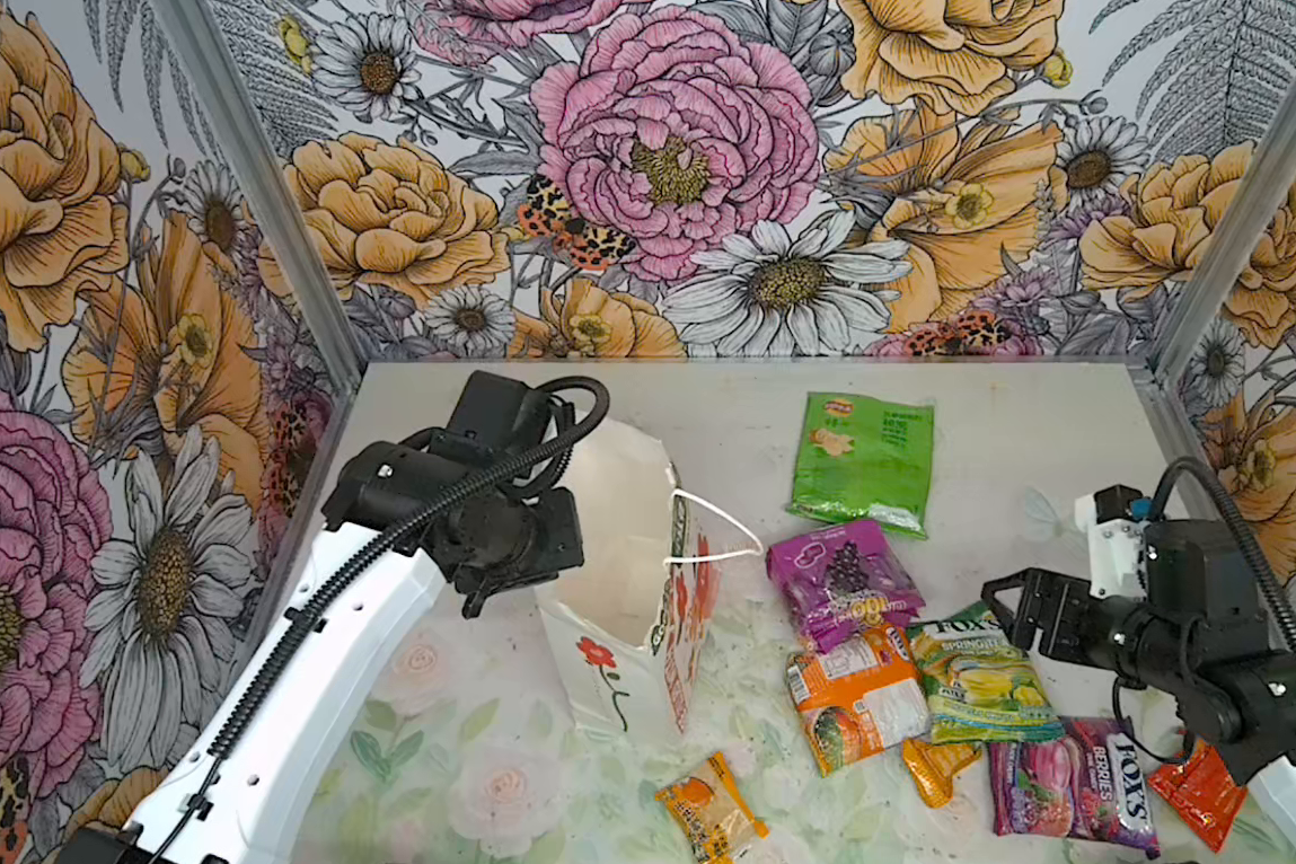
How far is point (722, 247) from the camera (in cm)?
111.4
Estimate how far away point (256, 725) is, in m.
0.421
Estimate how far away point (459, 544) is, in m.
0.510
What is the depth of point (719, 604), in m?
0.982
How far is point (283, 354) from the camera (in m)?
1.080
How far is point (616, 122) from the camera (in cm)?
98.1
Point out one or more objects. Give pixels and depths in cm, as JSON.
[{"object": "purple Fox's berries candy bag", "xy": [1090, 781], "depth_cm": 83.0}, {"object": "small orange yellow snack packet", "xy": [707, 808], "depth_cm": 82.7}]
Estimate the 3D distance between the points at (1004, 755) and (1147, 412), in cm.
58.9
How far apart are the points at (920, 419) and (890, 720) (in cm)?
43.1
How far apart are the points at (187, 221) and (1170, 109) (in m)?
1.088
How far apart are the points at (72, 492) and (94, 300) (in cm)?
17.0
